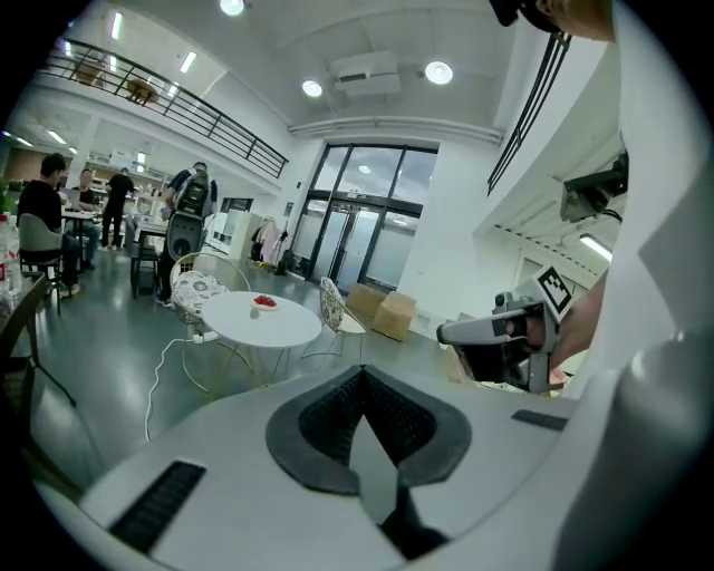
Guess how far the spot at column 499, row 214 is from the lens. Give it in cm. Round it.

209 centimeters

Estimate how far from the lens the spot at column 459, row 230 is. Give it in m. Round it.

3.19 meters

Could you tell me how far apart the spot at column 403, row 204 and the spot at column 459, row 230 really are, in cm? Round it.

148 centimeters

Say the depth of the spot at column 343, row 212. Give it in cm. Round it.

440 centimeters

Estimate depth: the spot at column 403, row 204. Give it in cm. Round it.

387 centimeters

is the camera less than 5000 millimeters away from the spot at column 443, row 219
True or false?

true

